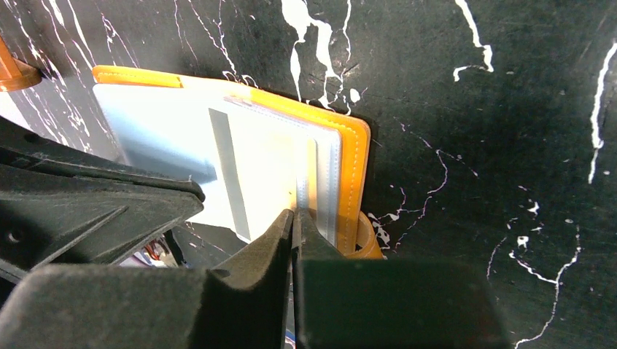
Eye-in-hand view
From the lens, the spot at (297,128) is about 12.7cm away.
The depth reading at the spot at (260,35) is 12.4cm.
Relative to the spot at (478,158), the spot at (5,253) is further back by 4.0cm.
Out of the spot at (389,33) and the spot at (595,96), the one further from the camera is the spot at (389,33).
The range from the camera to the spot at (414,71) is 9.5cm.
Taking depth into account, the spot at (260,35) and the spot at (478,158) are 9.1cm apart.
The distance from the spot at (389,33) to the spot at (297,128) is 5.0cm.
